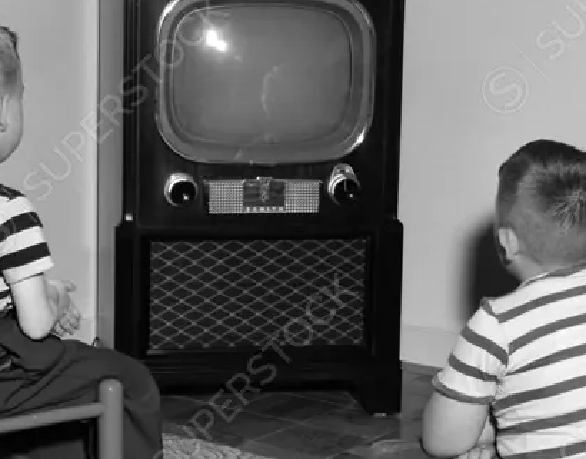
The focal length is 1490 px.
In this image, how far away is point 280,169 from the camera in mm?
2880

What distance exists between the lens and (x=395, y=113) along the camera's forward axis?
292 cm

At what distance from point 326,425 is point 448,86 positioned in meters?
0.82

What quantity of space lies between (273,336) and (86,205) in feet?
1.97

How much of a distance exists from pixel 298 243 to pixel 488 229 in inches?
20.6

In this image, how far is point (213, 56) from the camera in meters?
2.84

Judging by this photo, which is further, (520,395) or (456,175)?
(456,175)

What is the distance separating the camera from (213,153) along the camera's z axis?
2857 millimetres

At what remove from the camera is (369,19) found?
9.46ft

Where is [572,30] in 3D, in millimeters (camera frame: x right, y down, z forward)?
(573, -408, 3092)

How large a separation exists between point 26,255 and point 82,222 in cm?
142

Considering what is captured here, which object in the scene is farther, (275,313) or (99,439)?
(275,313)

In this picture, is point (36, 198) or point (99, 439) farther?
point (36, 198)

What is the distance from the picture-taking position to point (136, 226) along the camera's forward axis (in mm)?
2835

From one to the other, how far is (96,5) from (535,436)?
1608 millimetres

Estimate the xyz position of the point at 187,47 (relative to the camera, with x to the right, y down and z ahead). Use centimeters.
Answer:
(-20, -35, 284)

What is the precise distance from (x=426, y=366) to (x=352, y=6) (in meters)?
0.89

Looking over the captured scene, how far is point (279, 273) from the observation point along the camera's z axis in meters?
2.92

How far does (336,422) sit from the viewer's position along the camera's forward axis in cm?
292

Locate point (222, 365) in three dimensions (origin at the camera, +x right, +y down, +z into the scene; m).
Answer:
(-0.14, 0.27, 2.92)

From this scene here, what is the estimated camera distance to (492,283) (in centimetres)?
323
